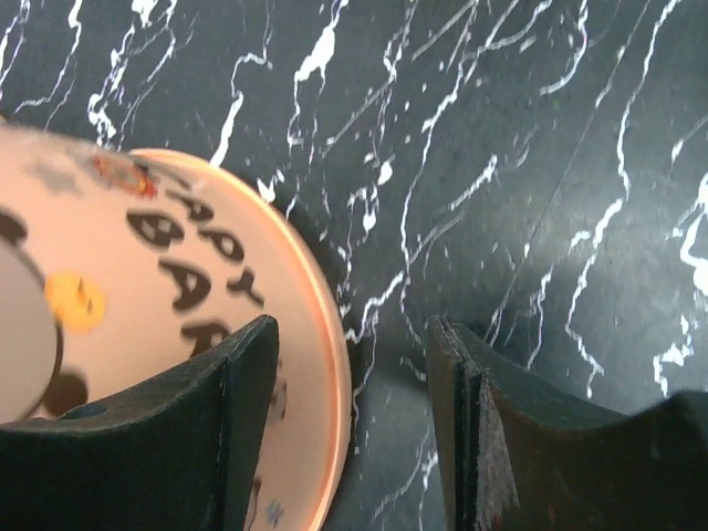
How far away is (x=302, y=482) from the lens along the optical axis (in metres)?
0.18

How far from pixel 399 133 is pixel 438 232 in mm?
48

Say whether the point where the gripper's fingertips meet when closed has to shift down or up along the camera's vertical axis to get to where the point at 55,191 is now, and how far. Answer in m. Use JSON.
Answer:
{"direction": "up", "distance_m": 0.038}

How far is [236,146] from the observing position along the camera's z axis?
0.25 meters

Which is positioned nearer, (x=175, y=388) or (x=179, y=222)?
(x=175, y=388)

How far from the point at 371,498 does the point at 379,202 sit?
5.15 inches

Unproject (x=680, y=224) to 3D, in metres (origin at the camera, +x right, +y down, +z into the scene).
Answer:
(0.118, -0.015, 0.166)

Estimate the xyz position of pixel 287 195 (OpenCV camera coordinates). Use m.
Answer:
(-0.032, -0.034, 0.234)

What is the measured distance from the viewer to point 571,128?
182mm

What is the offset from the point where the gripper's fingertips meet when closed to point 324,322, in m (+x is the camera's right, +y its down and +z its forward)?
(-0.011, 0.004, 0.046)

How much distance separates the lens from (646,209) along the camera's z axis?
17.0 cm

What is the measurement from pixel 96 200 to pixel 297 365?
8.5 centimetres

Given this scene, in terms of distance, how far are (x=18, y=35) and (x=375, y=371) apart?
32.1 centimetres

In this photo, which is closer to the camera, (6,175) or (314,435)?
(6,175)

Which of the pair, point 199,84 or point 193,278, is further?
point 199,84

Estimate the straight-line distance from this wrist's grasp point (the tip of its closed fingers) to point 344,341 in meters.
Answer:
0.06

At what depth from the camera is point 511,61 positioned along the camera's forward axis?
19.2 cm

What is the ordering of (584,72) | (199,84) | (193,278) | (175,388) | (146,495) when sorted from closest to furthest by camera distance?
(146,495) → (175,388) → (193,278) → (584,72) → (199,84)

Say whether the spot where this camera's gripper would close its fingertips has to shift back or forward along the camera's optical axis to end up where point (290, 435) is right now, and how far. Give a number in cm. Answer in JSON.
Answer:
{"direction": "forward", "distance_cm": 2.6}

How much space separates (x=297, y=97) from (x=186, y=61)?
75 mm

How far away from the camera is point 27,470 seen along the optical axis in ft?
0.15

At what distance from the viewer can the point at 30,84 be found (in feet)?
1.04

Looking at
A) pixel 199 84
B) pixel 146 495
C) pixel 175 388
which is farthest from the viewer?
pixel 199 84

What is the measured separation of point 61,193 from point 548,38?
180 mm

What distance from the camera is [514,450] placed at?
0.213 ft

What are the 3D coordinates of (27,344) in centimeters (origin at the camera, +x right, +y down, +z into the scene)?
(-7.2, 1.8, 10.9)

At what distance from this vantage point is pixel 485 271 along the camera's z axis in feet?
0.64
